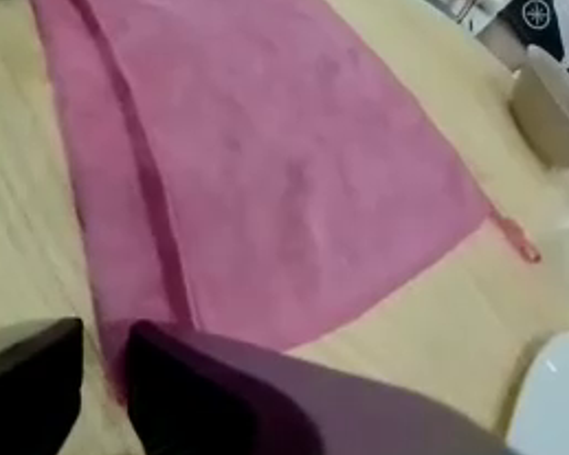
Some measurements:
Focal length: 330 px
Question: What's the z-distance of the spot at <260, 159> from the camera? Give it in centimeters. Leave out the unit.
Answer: 16

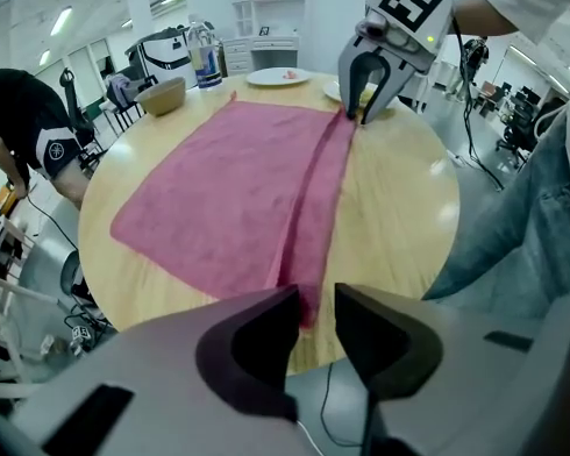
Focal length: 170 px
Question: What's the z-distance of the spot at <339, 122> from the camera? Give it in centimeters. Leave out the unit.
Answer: 22

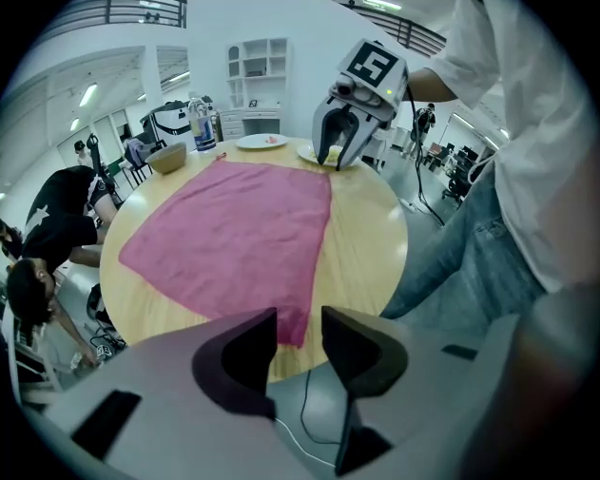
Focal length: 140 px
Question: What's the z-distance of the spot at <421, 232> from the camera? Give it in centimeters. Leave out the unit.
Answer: 135

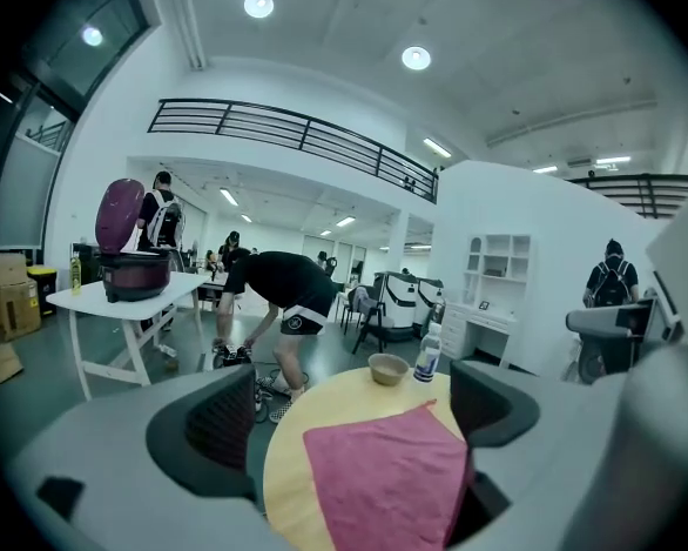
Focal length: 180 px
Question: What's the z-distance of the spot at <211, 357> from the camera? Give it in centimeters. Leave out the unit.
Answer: 137

